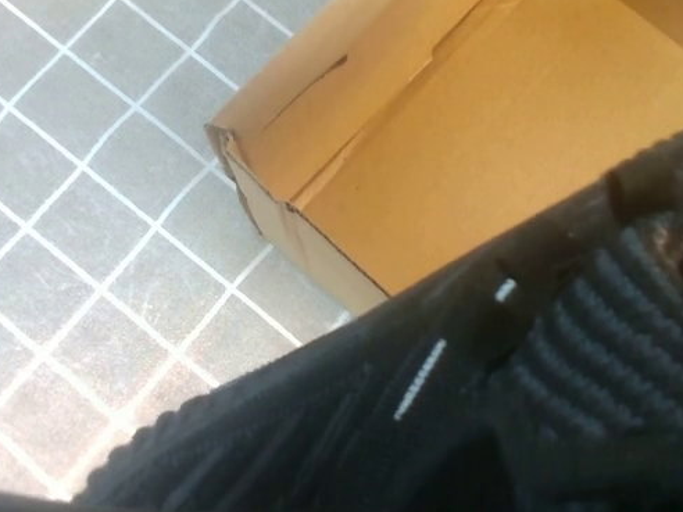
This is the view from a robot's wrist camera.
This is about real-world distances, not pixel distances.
distance from the spot at (13, 265) to the spot at (139, 2): 14.6 cm
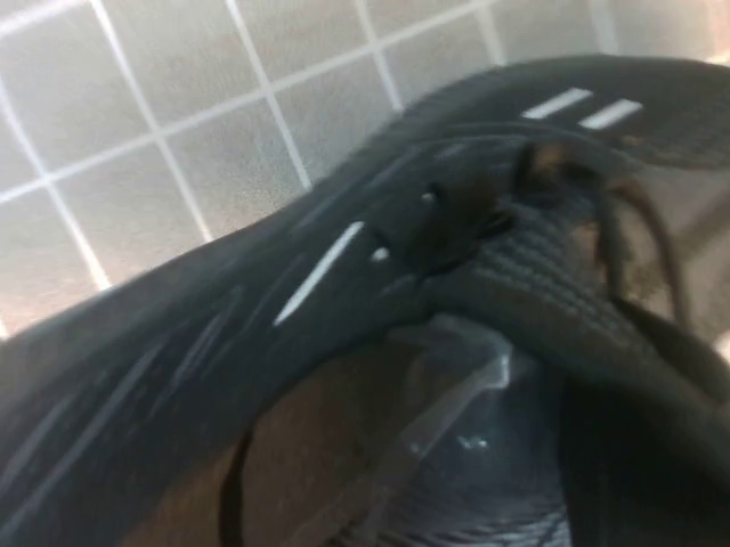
distance from the spot at (317, 143) to the spot at (185, 211): 5.1 cm
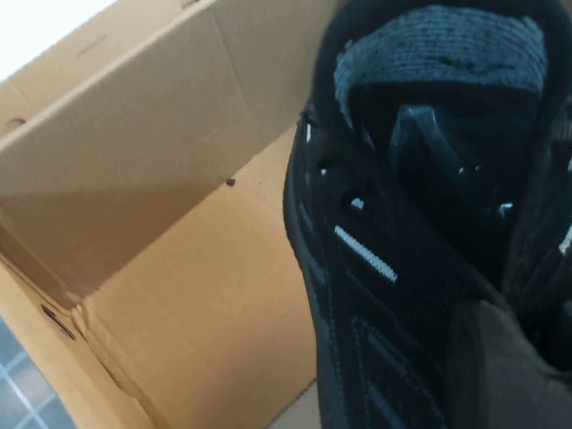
distance from the shoe at (403, 221) to the spot at (442, 263): 1.1 cm
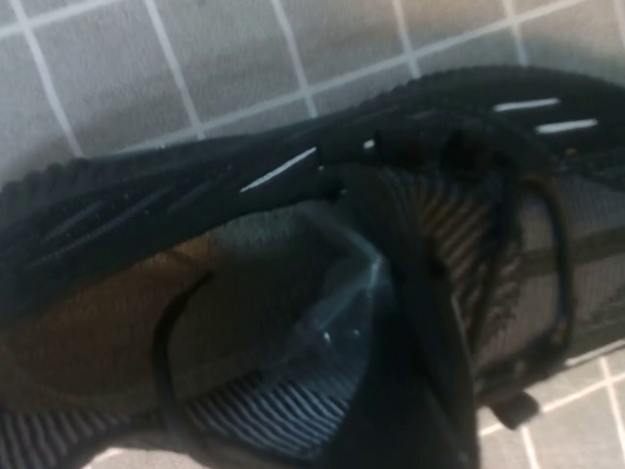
distance from the spot at (180, 89) to the spot at (36, 50): 4.5 cm
